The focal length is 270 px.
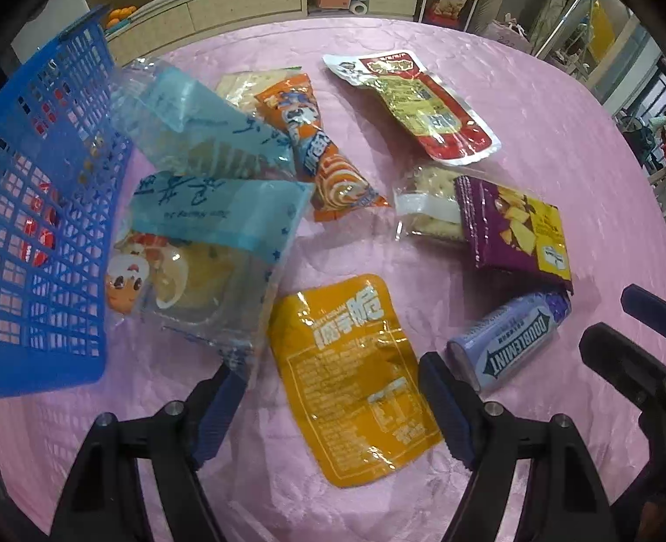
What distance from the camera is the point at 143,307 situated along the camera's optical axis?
0.08m

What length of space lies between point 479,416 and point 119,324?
16.4 cm

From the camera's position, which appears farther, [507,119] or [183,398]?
[507,119]

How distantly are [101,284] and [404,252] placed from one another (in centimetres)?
16.9

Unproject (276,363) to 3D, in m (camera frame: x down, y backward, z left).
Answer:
(0.038, -0.104, 0.023)

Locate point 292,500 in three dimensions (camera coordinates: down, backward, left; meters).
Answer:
(0.101, -0.085, 0.018)

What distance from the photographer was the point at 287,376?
10.0 cm

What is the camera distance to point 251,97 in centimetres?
14.0

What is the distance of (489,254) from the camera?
3.90 inches

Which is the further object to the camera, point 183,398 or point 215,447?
point 183,398

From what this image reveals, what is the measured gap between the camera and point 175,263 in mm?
88

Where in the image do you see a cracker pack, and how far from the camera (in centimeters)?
[429,203], 11.4 centimeters

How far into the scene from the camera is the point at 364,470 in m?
0.09

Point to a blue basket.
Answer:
(36, 216)

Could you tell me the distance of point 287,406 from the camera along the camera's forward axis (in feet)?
0.33

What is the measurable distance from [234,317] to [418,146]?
13.5 centimetres

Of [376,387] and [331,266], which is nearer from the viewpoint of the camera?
[376,387]

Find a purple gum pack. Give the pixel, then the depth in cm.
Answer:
[508,343], 9.1 cm

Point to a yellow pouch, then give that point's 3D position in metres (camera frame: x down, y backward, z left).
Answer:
(351, 373), at (0.040, -0.098, -0.007)

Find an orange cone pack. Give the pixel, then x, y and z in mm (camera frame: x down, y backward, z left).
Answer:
[320,159], at (-49, -111, 5)

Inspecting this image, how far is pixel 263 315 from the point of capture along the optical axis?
9.2 cm

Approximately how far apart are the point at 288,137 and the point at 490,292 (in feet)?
0.40
